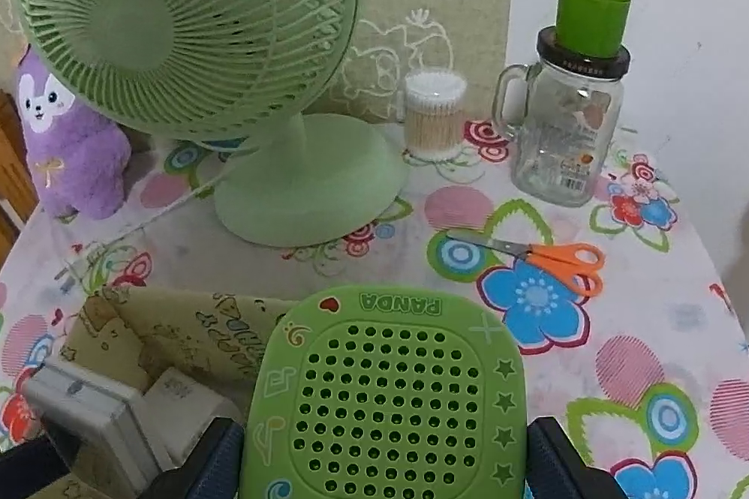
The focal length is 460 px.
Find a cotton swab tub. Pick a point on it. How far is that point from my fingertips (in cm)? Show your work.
Where the fingertips would meet: at (388, 432), depth ≈ 12.9 cm
Cotton swab tub: at (432, 113), depth ≈ 37.4 cm
Ahead = object depth − fingertip depth = 37.4 − 12.9 = 24.5 cm
Right of the fingertips ≈ 4.0 cm
Down from the fingertips ≈ -20.2 cm
Straight-line distance = √(ahead² + right² + down²) = √(24.5² + 4.0² + (-20.2)²) = 32.0 cm
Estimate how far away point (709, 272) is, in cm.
32.7
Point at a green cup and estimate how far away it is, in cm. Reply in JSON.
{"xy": [592, 19], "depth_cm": 24.6}
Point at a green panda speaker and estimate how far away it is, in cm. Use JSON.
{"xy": [388, 436], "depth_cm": 11.3}
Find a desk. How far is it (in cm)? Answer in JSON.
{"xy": [650, 361], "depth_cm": 28.6}
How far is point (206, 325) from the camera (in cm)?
22.3
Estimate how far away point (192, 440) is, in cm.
22.8
